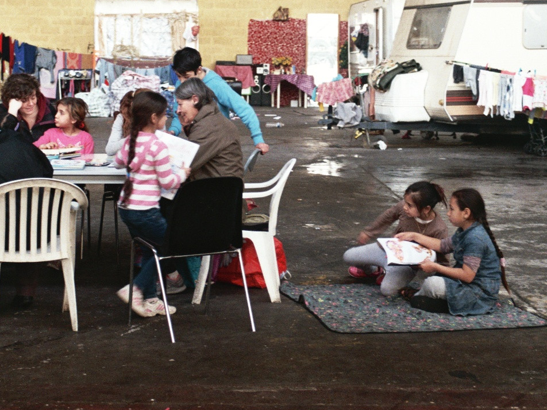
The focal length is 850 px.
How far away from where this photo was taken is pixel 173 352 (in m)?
3.98

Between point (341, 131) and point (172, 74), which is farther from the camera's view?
point (172, 74)

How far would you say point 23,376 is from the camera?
11.8 ft

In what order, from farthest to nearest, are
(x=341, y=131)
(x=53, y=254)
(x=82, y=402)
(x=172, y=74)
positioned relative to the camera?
(x=172, y=74) > (x=341, y=131) > (x=53, y=254) > (x=82, y=402)

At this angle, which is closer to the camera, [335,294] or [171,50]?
[335,294]

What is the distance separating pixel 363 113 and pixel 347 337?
10330 mm

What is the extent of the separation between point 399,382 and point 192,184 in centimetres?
131

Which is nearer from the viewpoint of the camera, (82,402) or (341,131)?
(82,402)

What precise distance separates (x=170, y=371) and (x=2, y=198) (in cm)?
115

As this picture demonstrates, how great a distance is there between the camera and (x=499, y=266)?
4647mm

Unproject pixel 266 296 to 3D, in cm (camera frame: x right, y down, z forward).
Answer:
(-4, 53, 497)

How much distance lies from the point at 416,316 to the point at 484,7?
27.3 ft

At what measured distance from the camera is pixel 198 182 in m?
4.07

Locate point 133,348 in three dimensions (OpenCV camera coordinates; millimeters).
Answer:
(-663, 679, 4020)

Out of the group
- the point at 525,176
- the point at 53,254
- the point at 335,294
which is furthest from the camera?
the point at 525,176

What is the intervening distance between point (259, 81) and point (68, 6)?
5452 mm

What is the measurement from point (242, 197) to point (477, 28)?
28.2ft

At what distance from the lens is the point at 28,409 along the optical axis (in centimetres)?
328

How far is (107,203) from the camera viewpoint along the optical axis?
26.6 feet

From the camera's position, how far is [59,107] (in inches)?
236

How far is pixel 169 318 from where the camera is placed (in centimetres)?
408

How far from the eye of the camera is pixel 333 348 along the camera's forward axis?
4093 mm

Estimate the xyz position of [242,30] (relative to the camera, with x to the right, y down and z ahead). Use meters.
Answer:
(-0.82, -4.67, 22.69)
